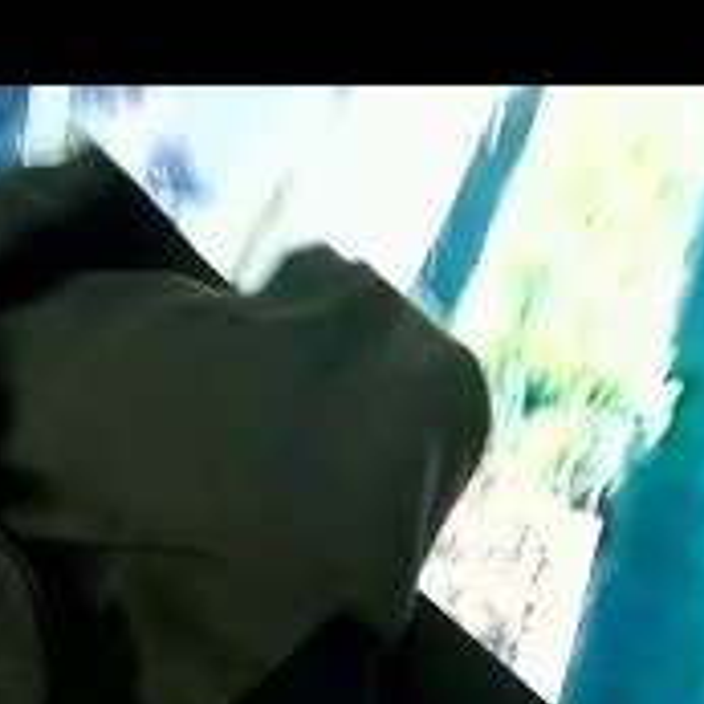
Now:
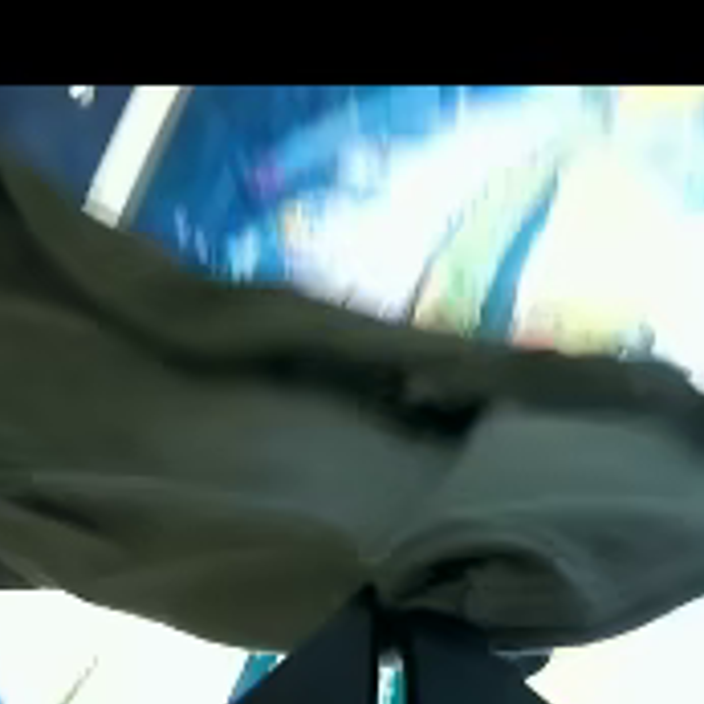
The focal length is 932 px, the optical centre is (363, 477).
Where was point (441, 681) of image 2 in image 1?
on the gripper
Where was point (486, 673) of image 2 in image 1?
on the gripper
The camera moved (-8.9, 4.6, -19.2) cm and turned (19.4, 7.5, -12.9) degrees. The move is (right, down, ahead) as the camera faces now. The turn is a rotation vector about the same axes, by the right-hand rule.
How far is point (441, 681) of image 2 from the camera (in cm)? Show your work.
Same point in image 1: it moves with the camera, so can't triangulate
Estimated depth ≈ 12.7 cm
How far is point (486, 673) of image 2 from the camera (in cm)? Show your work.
Same point in image 1: it moves with the camera, so can't triangulate
Estimated depth ≈ 12.8 cm
